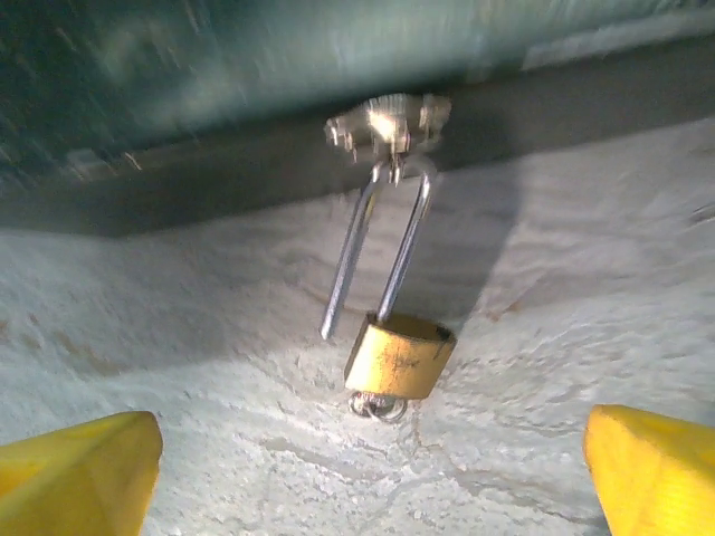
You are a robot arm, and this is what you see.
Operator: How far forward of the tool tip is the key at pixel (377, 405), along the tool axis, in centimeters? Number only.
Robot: 5.0
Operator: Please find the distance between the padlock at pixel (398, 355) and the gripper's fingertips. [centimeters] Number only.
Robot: 4.4
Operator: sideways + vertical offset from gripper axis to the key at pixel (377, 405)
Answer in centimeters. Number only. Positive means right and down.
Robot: 0.3, 3.8
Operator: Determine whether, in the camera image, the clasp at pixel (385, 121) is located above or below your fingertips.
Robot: above
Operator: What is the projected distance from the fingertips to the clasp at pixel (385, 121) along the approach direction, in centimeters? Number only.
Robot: 1.7
